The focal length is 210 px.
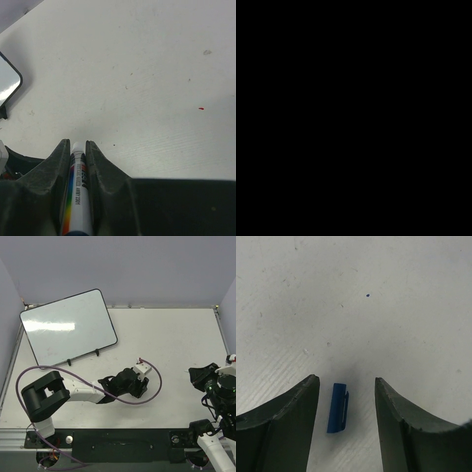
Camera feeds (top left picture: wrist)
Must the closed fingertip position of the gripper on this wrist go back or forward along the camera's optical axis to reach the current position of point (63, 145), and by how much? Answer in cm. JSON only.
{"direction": "back", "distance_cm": 2.1}

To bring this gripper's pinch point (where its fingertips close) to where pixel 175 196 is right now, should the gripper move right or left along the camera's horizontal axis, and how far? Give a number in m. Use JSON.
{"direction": "right", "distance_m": 0.037}

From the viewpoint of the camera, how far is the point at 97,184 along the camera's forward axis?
0.07 m

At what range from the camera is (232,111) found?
0.35 m

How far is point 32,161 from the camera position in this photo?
343 mm

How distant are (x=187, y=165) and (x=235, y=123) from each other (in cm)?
9.1

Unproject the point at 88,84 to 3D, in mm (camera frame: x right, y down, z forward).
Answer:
(-67, -73, 467)

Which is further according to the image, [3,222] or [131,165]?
[131,165]

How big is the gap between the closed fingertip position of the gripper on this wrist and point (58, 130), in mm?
339

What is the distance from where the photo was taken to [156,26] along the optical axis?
17.06 inches

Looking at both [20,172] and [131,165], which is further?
[131,165]

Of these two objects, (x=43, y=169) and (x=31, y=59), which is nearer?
(x=43, y=169)

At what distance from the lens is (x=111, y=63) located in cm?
45.5

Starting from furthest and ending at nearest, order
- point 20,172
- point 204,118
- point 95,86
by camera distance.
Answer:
point 95,86 → point 204,118 → point 20,172

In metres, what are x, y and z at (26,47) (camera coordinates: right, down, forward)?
(-0.271, -0.208, 0.595)

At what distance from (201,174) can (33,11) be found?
2.080ft

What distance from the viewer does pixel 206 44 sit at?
38.6cm

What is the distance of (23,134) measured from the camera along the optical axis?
51.2 cm

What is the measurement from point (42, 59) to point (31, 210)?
56.8cm

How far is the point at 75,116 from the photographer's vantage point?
1.507 ft

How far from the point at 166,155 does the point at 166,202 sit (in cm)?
34.4

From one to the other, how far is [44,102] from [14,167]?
227mm

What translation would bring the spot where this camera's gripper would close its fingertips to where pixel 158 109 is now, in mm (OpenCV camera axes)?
(96, -33, 244)

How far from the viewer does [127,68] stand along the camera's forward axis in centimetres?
43.6

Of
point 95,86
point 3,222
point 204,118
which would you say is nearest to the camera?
point 3,222

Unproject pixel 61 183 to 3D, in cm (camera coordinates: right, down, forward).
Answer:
(-2.1, 2.5, 7.8)

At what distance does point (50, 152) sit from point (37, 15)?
42.0cm
